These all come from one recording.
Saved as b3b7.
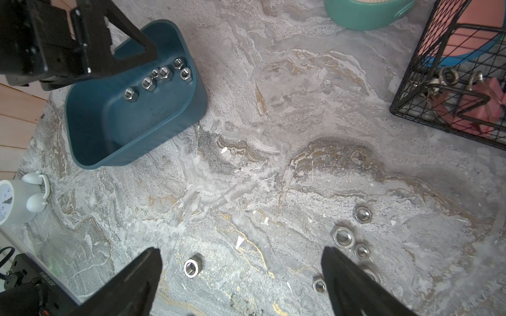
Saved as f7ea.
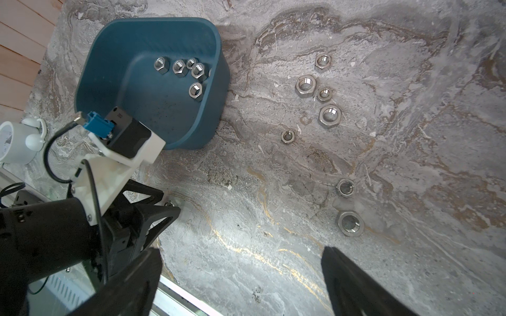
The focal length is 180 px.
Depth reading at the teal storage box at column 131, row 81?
About 34.1 centimetres

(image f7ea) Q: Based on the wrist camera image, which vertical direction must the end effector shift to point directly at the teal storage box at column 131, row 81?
Up

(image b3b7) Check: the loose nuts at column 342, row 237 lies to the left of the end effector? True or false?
False

